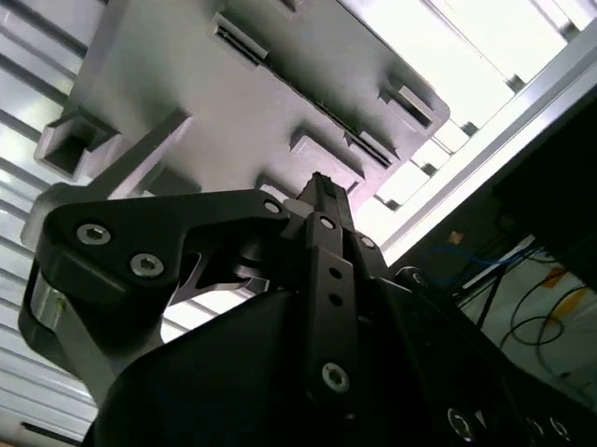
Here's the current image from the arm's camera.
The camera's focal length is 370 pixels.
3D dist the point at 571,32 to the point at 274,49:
18.7cm
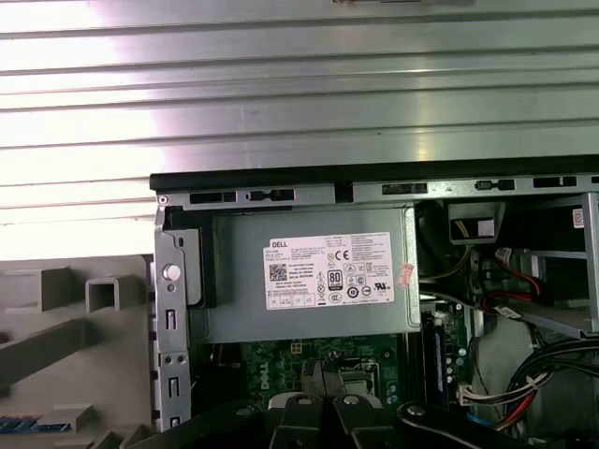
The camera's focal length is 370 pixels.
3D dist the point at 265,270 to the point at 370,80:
26.2cm
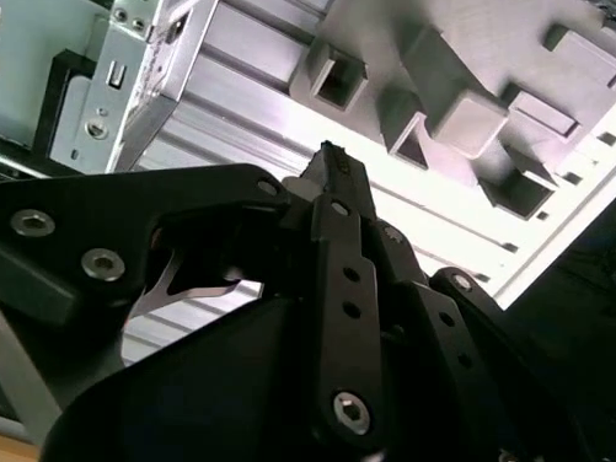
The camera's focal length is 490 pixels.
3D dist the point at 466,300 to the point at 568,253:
143.0cm
